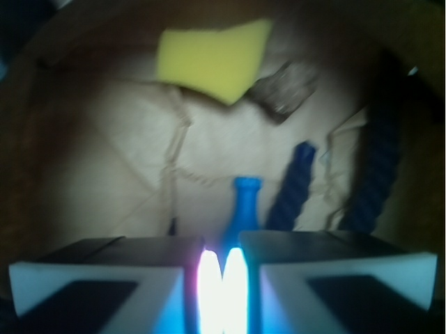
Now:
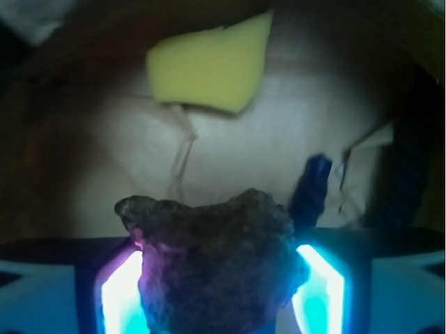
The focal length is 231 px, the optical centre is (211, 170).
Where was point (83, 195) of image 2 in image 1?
[78, 178]
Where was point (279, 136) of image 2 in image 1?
[268, 124]
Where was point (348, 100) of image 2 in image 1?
[330, 91]
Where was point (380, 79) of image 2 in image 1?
[359, 73]
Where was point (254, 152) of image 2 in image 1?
[245, 139]
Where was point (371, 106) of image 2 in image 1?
[351, 97]
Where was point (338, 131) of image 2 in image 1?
[322, 120]
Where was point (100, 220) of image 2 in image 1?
[92, 204]
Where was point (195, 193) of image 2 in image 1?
[188, 177]
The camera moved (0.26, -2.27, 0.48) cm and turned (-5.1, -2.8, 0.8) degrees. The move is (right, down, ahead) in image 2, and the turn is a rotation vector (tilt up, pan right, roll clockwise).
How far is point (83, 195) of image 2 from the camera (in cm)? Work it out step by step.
Match in image 1: (78, 178)
Lens distortion: small
Corrected for the turn = (78, 178) rotated by (5.1, 2.8, -0.8) degrees = (93, 159)
Shift in y = 159 - 195 = -36 px
Pixels from centre = 159 - 170 = -11 px
Depth = (focal length * move down - pixels from centre * move ahead) / shift = (231 * (-2.27) - (-11) * 0.48) / (-36) = (-524.37 - (-5.28)) / (-36) = -519.09 / (-36) = 14.4 cm
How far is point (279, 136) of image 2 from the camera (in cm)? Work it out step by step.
Match in image 1: (268, 124)
Lens distortion: small
Corrected for the turn = (268, 124) rotated by (5.1, 2.8, -0.8) degrees = (281, 100)
Shift in y = 100 - 136 = -36 px
Pixels from centre = 100 - 170 = -70 px
Depth = (focal length * move down - pixels from centre * move ahead) / shift = (231 * (-2.27) - (-70) * 0.48) / (-36) = (-524.37 - (-33.6)) / (-36) = -490.77 / (-36) = 13.6 cm
